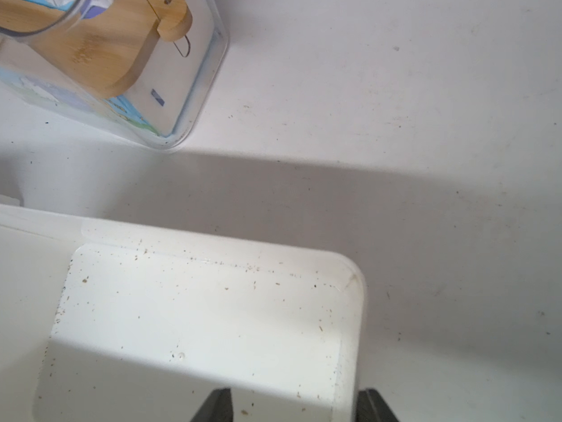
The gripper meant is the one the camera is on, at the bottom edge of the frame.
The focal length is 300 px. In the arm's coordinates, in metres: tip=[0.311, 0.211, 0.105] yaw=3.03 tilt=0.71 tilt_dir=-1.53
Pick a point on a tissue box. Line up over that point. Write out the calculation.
Tissue box: at (101, 51)
Spot straight below the gripper: (312, 359)
Offset right in the image ≈ -0.113 m
Offset up in the image ≈ 0.159 m
Image right, in the arm's axes = (cos(yaw), sin(yaw)) = (cos(3.03), sin(3.03)) = (-0.994, 0.111)
Image up, in the arm's axes = (-sin(yaw), cos(yaw)) = (-0.111, -0.994)
Move = offset right · image right + offset up · image up = -0.113 · (-0.994, 0.111) + 0.159 · (-0.111, -0.994) = (0.095, -0.171) m
Goal = tip + move = (0.311, 0.211) + (0.095, -0.171) = (0.406, 0.040) m
Length of the move = √(0.095² + (-0.171)²) = 0.196 m
Already lined up (within 0.02 m)? 0.196 ≥ 0.02, so no
